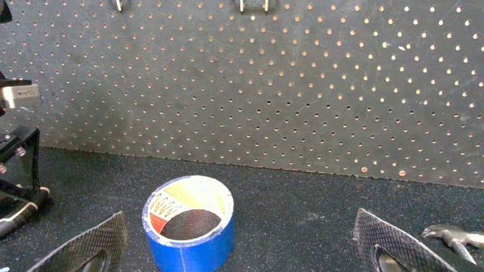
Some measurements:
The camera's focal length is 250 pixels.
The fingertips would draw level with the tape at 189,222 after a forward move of 131 millimeters.
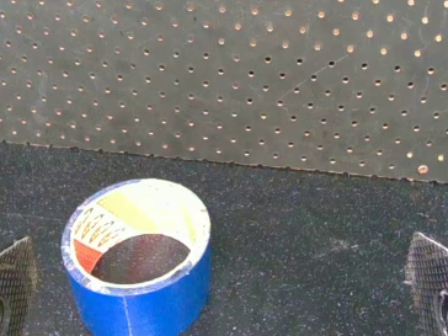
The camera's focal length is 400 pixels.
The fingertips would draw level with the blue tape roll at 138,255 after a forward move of 131 millimeters.
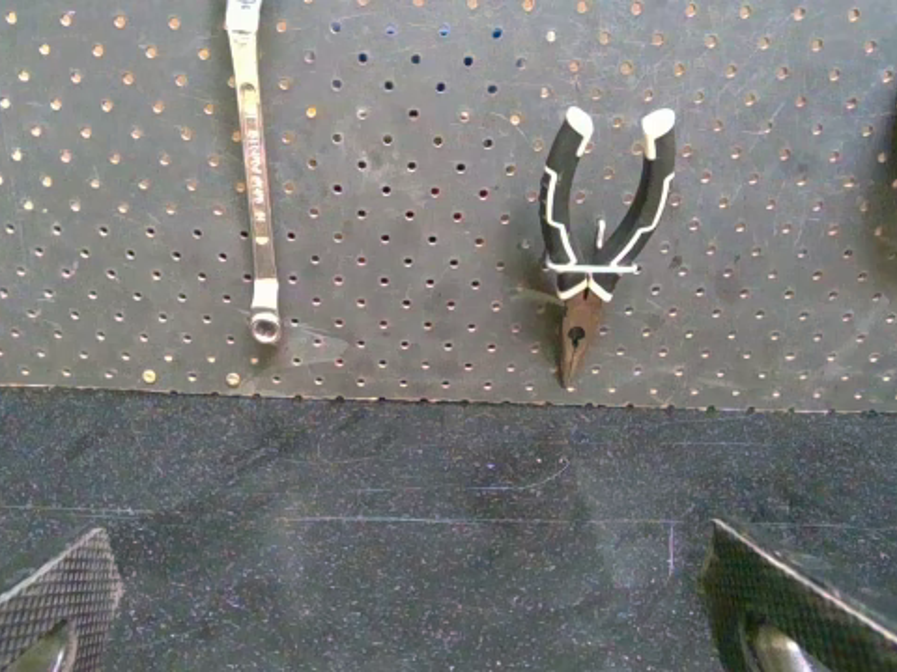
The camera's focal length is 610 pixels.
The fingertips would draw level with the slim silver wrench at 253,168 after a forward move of 241 millimeters.
